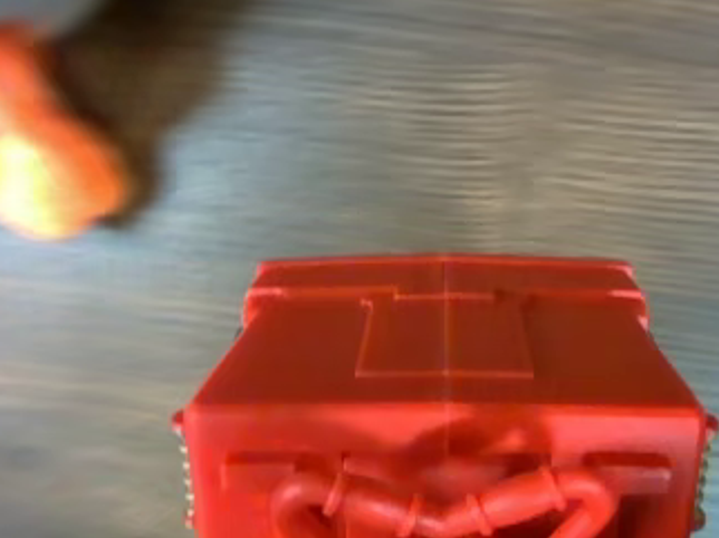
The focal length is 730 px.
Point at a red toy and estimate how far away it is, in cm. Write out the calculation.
Location: (449, 429)
Endpoints: (190, 481), (700, 481)
Span in the image = 700 - 190 = 510 px
Actual span ≈ 4.5 cm
Depth = focal length · actual span / span in the image = 730 · 4.5 / 510 = 6.4 cm
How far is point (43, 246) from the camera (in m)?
0.190
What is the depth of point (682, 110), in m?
0.160
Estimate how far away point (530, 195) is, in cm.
17.0
